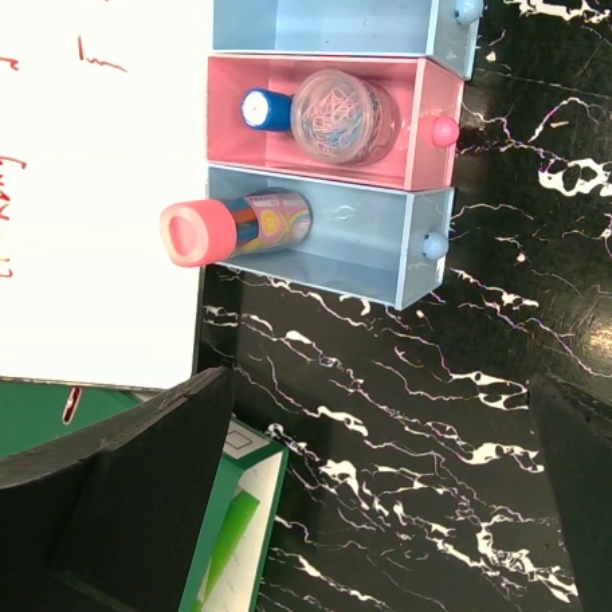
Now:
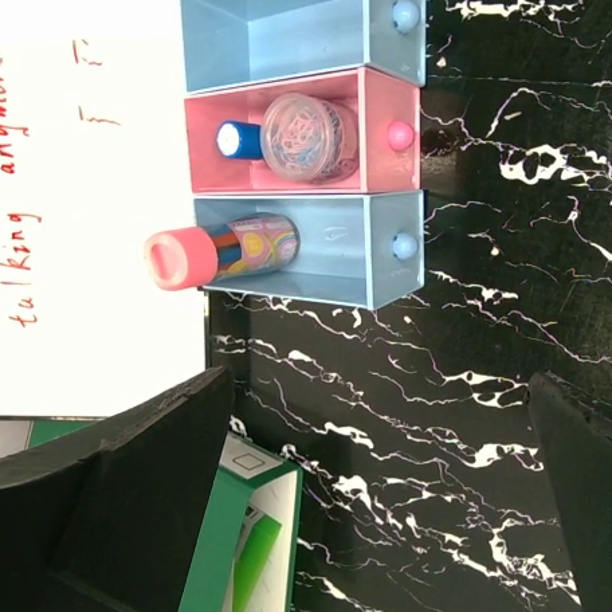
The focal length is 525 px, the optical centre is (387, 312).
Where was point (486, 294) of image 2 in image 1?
[506, 299]
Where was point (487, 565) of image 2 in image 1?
[471, 556]
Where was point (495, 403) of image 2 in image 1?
[501, 405]
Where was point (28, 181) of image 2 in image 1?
[13, 120]
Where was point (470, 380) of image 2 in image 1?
[478, 380]
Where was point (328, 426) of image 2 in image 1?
[321, 409]
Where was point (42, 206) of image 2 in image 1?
[27, 149]
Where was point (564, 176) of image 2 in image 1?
[603, 193]
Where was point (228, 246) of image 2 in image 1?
[245, 222]
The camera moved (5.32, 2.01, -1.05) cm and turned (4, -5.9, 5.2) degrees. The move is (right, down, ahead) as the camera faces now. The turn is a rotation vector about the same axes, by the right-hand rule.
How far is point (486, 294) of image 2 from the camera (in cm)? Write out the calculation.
In image 1: (506, 299)
Lens distortion: small
With the camera's turn undone = (506, 299) rotated by (-4, 5.9, -5.2) degrees = (564, 322)
Shift in x = 564 − 486 = 78 px
Pixels from centre = 564 − 387 = 177 px
Depth = (focal length × move right − pixels from centre × move ahead) ÷ shift = (525 × 5.32 − 177 × (-1.05)) ÷ 78 = (2793 − (-185.85)) ÷ 78 = 2978.85 ÷ 78 = 38.2 cm
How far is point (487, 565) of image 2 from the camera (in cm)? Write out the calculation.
In image 1: (471, 556)
Lens distortion: small
With the camera's turn undone = (471, 556) rotated by (-4, 5.9, -5.2) degrees = (557, 597)
Shift in x = 557 − 487 = 70 px
Pixels from centre = 557 − 387 = 170 px
Depth = (focal length × move right − pixels from centre × move ahead) ÷ shift = (525 × 5.32 − 170 × (-1.05)) ÷ 70 = (2793 − (-178.5)) ÷ 70 = 2971.5 ÷ 70 = 42.5 cm
